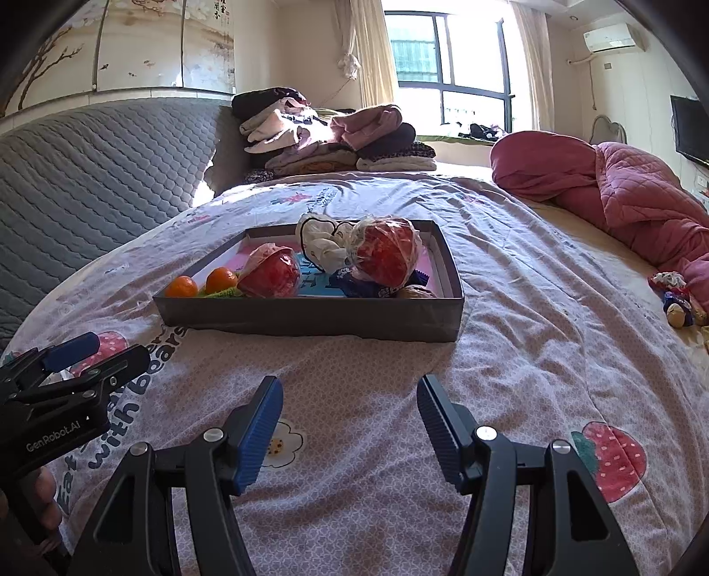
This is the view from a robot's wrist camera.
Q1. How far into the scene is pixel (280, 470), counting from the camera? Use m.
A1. 0.123

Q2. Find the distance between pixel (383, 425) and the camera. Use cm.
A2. 14.3

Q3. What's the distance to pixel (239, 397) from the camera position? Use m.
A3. 0.161

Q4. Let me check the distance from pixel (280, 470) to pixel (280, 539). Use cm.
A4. 4.0

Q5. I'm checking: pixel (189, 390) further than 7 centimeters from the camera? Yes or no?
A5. yes

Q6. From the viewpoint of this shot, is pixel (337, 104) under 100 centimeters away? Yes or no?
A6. no

